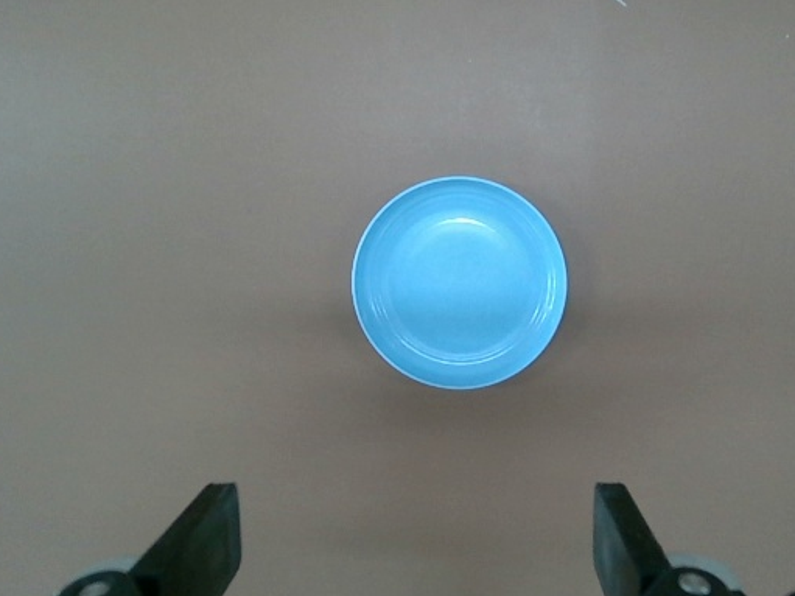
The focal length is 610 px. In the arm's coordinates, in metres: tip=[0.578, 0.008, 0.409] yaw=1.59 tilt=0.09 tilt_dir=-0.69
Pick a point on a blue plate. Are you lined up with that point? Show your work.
Blue plate: at (459, 282)
Where the gripper would land: (470, 267)
Offset right in the picture ≈ -0.009 m
Offset up in the picture ≈ -0.014 m
Picture right, in the arm's axes = (cos(yaw), sin(yaw)) = (cos(1.59), sin(1.59)) = (-0.019, 1.000)
Picture up, in the arm's axes = (-sin(yaw), cos(yaw)) = (-1.000, -0.019)
Move = offset right × picture right + offset up × picture up = -0.009 × (-0.019, 1.000) + (-0.014) × (-1.000, -0.019) = (0.014, -0.009) m
Target = tip + move = (0.578, 0.008) + (0.014, -0.009) = (0.592, -0.001) m
Length of the move = √(0.014² + (-0.009)²) = 0.017 m
Lined up (within 0.02 m)? 0.017 < 0.02, so yes
